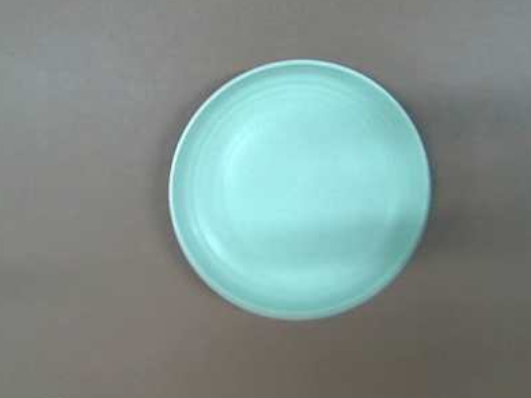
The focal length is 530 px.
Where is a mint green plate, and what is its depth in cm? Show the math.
Location: (300, 170)
Endpoints: (206, 282), (392, 97)
Apparent size = sqrt((392 - 206)^2 + (282 - 97)^2) = 262 px
True size: about 20.2 cm
Depth = focal length * true size / apparent size = 530 * 20.2 / 262 = 40.9 cm
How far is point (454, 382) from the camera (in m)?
0.47
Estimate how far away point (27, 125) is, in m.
0.40
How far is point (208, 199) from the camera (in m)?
0.42
